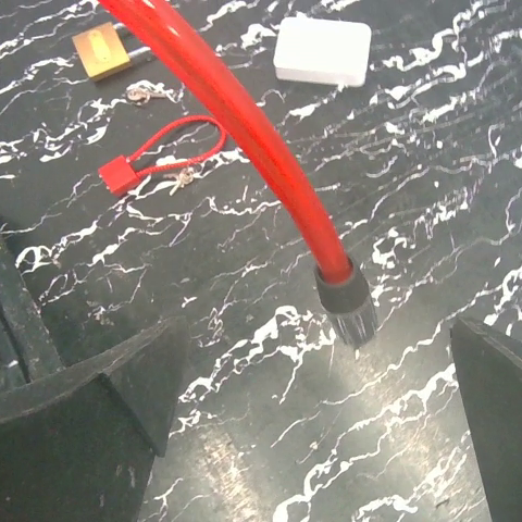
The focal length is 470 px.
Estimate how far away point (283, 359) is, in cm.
44.7
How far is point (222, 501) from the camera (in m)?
0.410
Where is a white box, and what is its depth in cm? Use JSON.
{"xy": [321, 46], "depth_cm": 53.0}
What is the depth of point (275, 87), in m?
0.541
